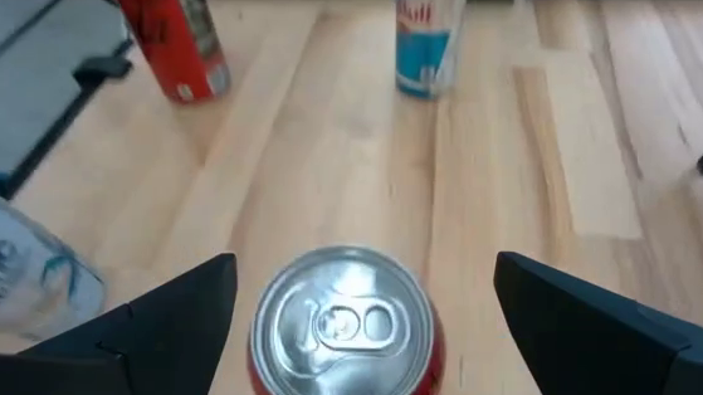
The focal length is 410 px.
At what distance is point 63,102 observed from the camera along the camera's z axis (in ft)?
1.342

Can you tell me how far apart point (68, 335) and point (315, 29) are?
1.408 ft

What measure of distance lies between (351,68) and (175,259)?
238 millimetres

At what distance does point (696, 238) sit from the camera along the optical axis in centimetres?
27.0

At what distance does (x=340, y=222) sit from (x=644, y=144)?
241 millimetres

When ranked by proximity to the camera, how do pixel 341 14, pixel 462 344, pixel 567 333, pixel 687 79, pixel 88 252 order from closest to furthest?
pixel 567 333
pixel 462 344
pixel 88 252
pixel 687 79
pixel 341 14

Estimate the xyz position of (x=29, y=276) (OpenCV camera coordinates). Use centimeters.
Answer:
(-16.8, 4.1, 20.3)

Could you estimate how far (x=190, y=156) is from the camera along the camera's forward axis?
336 mm

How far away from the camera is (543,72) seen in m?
0.374

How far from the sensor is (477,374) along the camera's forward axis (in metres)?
0.226

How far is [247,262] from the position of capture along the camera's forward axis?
0.273 metres

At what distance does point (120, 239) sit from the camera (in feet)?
0.950

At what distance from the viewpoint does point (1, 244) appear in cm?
18.8

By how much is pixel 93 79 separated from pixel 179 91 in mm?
130

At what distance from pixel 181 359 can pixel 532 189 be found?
0.279 metres

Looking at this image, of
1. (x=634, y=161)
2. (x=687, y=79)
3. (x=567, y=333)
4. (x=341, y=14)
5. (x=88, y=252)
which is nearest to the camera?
(x=567, y=333)

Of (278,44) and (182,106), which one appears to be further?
(278,44)

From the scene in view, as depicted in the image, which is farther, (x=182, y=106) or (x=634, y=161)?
(x=182, y=106)

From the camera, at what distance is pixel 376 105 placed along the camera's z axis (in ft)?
1.182

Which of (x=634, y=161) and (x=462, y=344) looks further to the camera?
(x=634, y=161)

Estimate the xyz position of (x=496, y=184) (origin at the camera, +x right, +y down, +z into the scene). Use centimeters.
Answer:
(10.6, -1.0, 30.2)

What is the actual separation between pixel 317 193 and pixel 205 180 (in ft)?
0.302

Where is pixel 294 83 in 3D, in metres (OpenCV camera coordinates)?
(-0.054, -0.108, 0.385)
